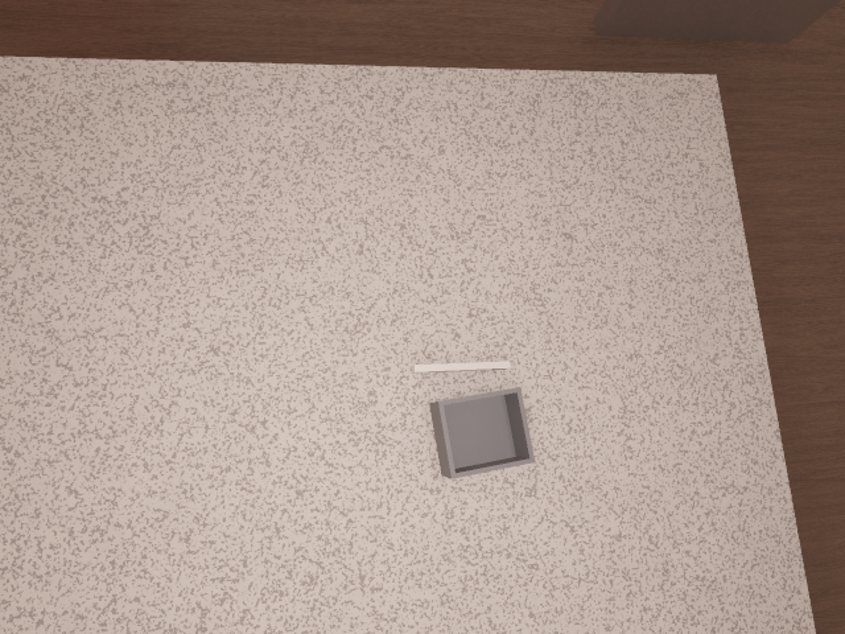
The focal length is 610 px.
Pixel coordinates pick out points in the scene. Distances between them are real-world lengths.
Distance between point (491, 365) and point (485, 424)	71 mm
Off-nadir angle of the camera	15 degrees
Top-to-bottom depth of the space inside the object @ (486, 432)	47 mm
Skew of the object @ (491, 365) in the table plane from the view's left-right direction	3 degrees
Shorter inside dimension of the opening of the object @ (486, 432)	74 mm
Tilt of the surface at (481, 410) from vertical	90 degrees
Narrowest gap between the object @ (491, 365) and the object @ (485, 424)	25 mm
